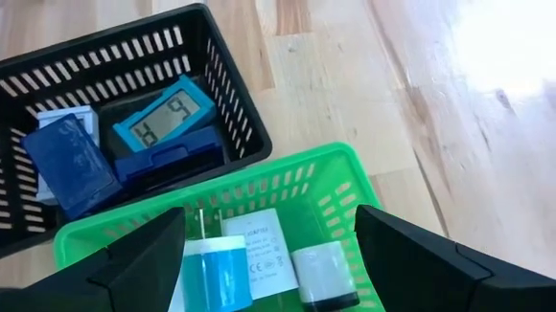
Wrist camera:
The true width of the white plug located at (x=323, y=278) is 2.8 cm.
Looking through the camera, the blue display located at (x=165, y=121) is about 21.2 cm away.
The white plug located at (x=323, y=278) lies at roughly 16.3 cm from the camera.
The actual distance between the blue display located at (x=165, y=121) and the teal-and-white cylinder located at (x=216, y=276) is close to 11.4 cm.
